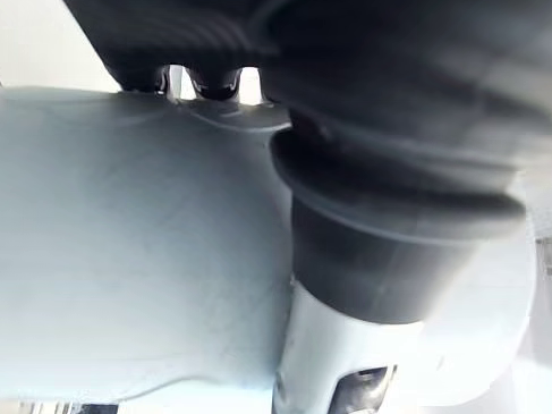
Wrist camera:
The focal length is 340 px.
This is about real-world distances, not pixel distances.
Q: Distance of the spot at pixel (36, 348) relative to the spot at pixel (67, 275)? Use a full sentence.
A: The spot at pixel (67, 275) and the spot at pixel (36, 348) sit about 0.8 inches from each other.
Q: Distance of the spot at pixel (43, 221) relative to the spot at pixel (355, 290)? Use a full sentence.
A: Measured point to point, the spot at pixel (355, 290) and the spot at pixel (43, 221) are 3.0 inches apart.
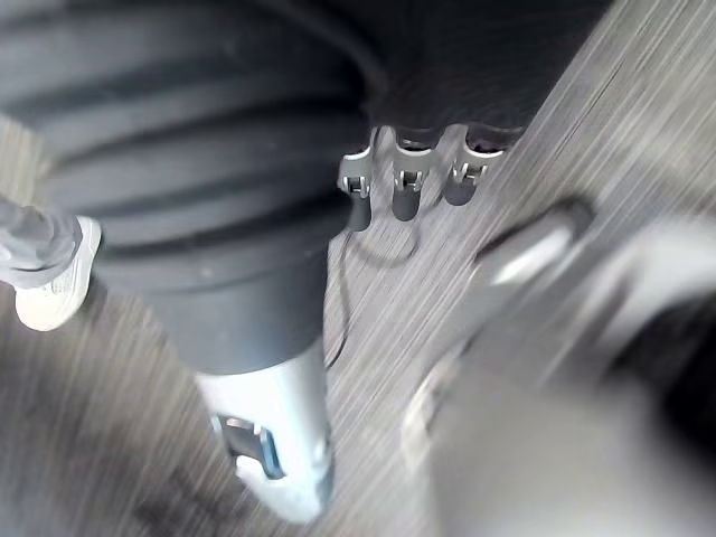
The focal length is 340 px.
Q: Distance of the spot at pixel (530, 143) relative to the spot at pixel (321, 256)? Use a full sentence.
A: The spot at pixel (321, 256) and the spot at pixel (530, 143) sit about 21.0 inches from each other.
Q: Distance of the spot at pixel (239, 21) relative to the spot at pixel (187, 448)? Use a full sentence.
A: Measured point to point, the spot at pixel (187, 448) and the spot at pixel (239, 21) are 37.3 inches apart.
